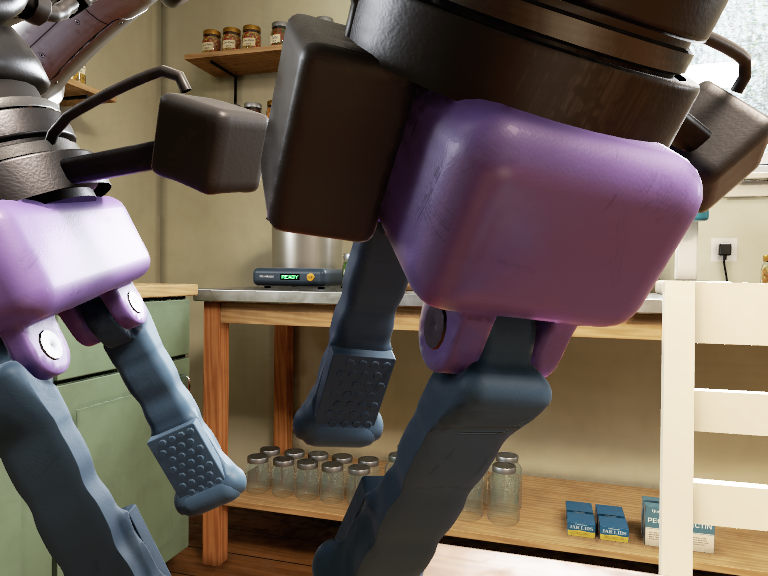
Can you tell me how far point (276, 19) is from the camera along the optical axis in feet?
8.026

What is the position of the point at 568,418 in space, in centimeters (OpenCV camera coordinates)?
(66.8, 47.3, 215.4)

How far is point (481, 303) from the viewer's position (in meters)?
0.099

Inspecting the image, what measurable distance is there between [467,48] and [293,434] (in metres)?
2.484

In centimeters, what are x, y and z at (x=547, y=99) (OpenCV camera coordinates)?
(2.5, -2.9, 9.2)

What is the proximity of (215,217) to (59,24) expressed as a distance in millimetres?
2113

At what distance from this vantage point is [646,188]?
0.094 metres

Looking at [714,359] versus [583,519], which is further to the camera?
[714,359]

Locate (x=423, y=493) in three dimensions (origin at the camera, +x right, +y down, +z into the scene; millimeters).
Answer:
(9, 46, 132)

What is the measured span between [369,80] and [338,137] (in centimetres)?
1.1

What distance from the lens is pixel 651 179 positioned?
3.71 inches

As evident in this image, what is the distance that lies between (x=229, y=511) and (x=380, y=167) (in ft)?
8.242

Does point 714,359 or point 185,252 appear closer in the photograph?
point 714,359

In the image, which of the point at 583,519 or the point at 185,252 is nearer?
the point at 583,519

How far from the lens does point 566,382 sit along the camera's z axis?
2.153 m

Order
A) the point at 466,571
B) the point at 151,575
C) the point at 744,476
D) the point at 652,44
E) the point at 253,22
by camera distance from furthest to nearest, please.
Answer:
the point at 253,22
the point at 744,476
the point at 466,571
the point at 151,575
the point at 652,44

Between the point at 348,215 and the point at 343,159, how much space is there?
0.038 feet

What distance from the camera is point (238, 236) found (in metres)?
2.514

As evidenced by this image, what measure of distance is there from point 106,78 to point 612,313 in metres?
2.583

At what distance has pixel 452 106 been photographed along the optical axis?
9.5cm

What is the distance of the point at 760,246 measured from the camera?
1.973m

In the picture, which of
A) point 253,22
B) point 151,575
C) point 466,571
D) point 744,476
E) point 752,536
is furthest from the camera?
point 253,22

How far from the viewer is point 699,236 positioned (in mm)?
2023
